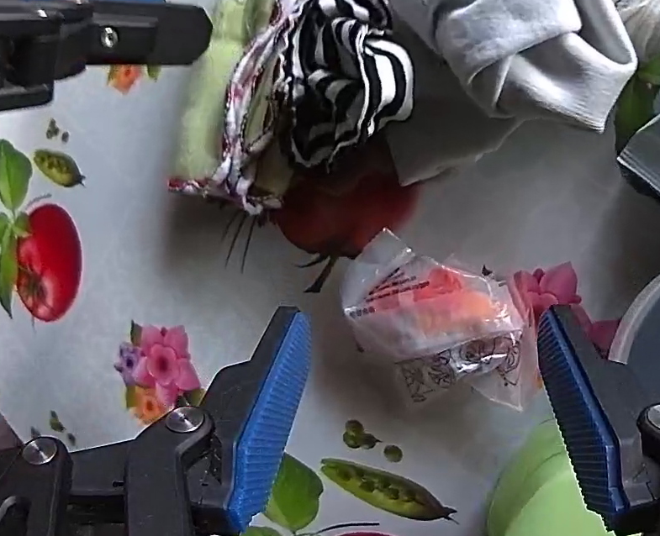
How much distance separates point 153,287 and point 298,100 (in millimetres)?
124

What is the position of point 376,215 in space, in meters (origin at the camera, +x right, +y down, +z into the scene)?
(0.019, -0.021, 0.206)

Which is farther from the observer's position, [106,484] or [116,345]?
[116,345]

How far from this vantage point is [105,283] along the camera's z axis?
25.5 centimetres

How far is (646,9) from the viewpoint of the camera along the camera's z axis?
0.435ft

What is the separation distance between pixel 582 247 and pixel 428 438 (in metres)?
0.10

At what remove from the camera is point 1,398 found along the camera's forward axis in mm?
287

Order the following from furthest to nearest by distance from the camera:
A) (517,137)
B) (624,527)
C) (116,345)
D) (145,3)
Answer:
(116,345), (517,137), (145,3), (624,527)

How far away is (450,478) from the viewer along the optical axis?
0.628 feet

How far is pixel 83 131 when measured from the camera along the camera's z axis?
269 millimetres

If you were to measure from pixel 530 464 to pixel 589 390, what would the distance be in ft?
0.27

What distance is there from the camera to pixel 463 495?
0.19 m

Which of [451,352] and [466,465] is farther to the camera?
[466,465]

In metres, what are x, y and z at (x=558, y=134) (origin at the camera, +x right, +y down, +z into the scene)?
(0.089, -0.051, 0.182)

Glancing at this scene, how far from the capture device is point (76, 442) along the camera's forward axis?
26.1 centimetres

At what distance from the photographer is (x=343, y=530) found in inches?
8.10

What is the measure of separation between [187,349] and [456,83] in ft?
0.54

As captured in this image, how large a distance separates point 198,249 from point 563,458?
0.17 m

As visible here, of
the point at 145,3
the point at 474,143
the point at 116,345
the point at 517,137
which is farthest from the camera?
the point at 116,345

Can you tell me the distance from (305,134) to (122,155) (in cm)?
13.1

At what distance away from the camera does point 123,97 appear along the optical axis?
0.26m

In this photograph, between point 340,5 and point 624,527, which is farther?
point 340,5

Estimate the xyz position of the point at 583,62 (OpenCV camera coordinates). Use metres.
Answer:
(0.069, -0.056, 0.122)
